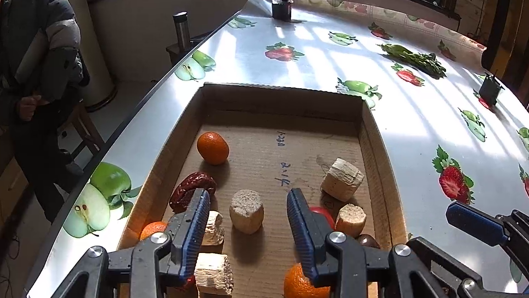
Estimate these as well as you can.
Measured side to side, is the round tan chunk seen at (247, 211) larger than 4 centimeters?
No
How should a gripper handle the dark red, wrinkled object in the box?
It should close slowly and apply only light pressure, as the wrinkled object may be easily crushed.
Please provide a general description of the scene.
An open container rests on a table whose light covering is printed with fruit, and it holds a variety of small items in orange, tan and dark red. Robotic fingers extend into view from the bottom of the image. A person in dark clothing is partly visible at the left.
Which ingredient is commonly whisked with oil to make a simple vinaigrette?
Vinegar
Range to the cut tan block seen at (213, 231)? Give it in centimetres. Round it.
15
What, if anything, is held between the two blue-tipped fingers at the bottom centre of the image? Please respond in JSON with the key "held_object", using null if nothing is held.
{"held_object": null}
